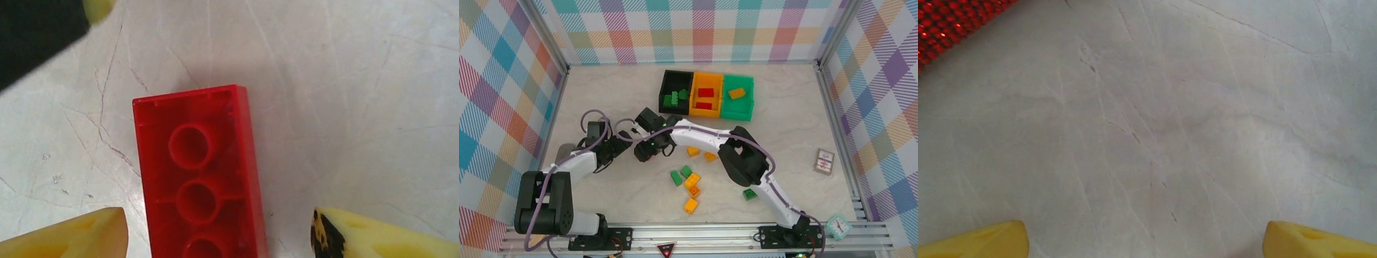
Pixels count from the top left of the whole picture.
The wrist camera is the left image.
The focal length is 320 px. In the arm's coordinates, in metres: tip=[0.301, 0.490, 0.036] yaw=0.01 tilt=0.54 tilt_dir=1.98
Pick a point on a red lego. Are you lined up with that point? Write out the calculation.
Red lego: at (201, 192)
Spot straight below the gripper: (218, 224)
Error right in the image ≈ -0.005 m
Error up in the image ≈ 0.009 m
Image right, in the arm's axes = (cos(yaw), sin(yaw)) = (cos(0.01), sin(0.01)) = (1.000, 0.010)
Image up, in the arm's axes = (-sin(yaw), cos(yaw)) = (-0.010, 1.000)
Move = error right · image right + error up · image up = -0.005 · (1.000, 0.010) + 0.009 · (-0.010, 1.000) = (-0.005, 0.009) m
Target = tip + move = (0.301, 0.490) + (-0.005, 0.009) = (0.296, 0.499) m
Distance to move = √((-0.005)² + 0.009²) = 0.010 m
Lined up (within 0.02 m)? 0.010 < 0.02, so yes
